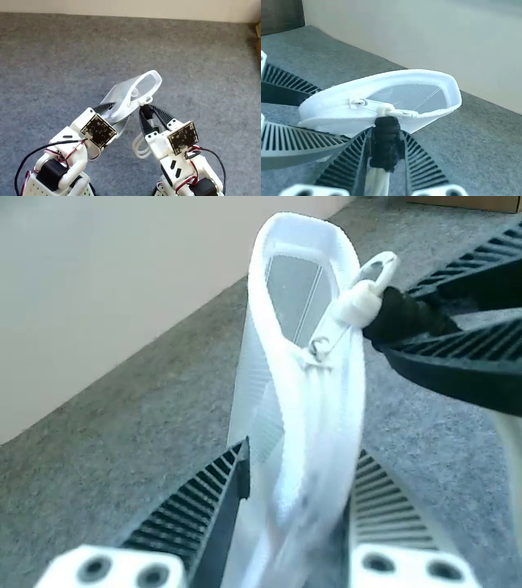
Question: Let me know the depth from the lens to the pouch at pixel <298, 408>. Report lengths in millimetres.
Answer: Approx. 101 millimetres.

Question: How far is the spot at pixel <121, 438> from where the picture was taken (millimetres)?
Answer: Approx. 425 millimetres.

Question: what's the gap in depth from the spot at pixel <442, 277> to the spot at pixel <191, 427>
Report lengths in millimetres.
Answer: Approx. 285 millimetres.

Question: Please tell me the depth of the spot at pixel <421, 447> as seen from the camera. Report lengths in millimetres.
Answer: Approx. 305 millimetres.

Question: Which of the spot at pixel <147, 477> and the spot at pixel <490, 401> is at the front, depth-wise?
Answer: The spot at pixel <490, 401>.

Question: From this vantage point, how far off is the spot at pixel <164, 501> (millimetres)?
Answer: Approx. 96 millimetres.

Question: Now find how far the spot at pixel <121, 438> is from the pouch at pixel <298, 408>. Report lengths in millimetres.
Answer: Approx. 369 millimetres.

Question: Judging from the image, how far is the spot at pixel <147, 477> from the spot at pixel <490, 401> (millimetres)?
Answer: Approx. 336 millimetres.

